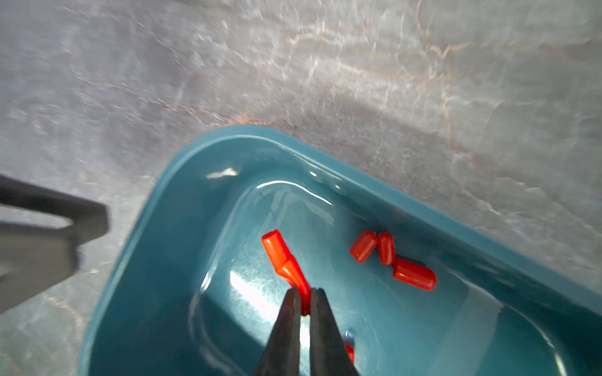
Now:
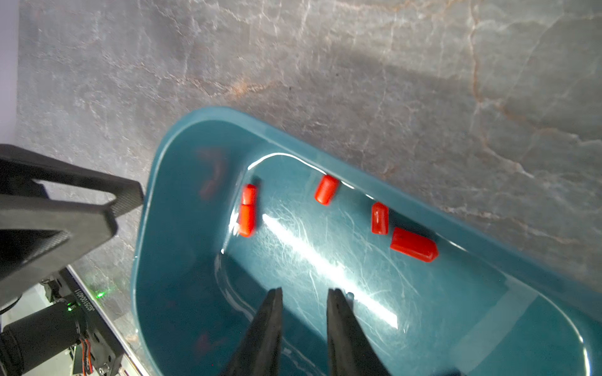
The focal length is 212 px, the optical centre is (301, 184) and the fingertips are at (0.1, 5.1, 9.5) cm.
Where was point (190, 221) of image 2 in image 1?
[177, 254]
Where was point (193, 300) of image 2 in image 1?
[159, 358]
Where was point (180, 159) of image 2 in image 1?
[187, 179]
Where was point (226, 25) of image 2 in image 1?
[233, 65]
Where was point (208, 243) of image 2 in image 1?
[185, 282]
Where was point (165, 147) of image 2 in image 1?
[179, 163]
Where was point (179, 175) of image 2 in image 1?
[180, 197]
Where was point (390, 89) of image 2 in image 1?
[387, 137]
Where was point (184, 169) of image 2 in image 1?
[187, 191]
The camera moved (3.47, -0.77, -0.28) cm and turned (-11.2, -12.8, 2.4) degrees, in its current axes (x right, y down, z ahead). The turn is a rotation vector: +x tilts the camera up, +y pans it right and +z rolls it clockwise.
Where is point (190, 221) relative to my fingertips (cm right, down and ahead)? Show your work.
In image 1: (177, 254)
Lens distortion: small
Corrected for the turn = (177, 254) rotated by (11.2, 12.8, -2.4) degrees = (240, 209)
Parallax in x = 240 - 190 = 50 px
Pixels from centre = 240 - 301 = -61 px
Depth = (focal length * move right - pixels from centre * move ahead) / parallax = (212 * 3.47 - (-61) * (-0.28)) / 50 = (735.64 - 17.08) / 50 = 718.56 / 50 = 14.4 cm
Right of the camera = (x - centre x) * depth / focal length = (190 - 301) * 14.4 / 212 = -7.5 cm
Down from the camera = (y - centre y) * depth / focal length = (221 - 184) * 14.4 / 212 = 2.5 cm
Offset = (right, down, depth) - fingertips = (-7.5, 2.5, 14.4) - (0.1, 5.1, 9.5) = (-7.6, -2.6, 4.9) cm
If I closed now, would that point be between the fingertips? no
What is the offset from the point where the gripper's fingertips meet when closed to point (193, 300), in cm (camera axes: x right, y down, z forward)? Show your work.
In image 1: (159, 358)
Lens distortion: small
Corrected for the turn = (159, 358) rotated by (11.2, 12.8, -2.4) degrees = (236, 288)
Parallax in x = 236 - 193 = 43 px
Pixels from centre = 236 - 301 = -65 px
Depth = (focal length * move right - pixels from centre * move ahead) / parallax = (212 * 3.47 - (-65) * (-0.28)) / 43 = (735.64 - 18.2) / 43 = 717.44 / 43 = 16.7 cm
Right of the camera ~ -8.5 cm
Down from the camera ~ 8.6 cm
Offset = (right, down, depth) - fingertips = (-8.5, 8.6, 16.7) - (0.1, 5.1, 9.5) = (-8.6, 3.5, 7.2) cm
If I closed now, would that point be between the fingertips? no
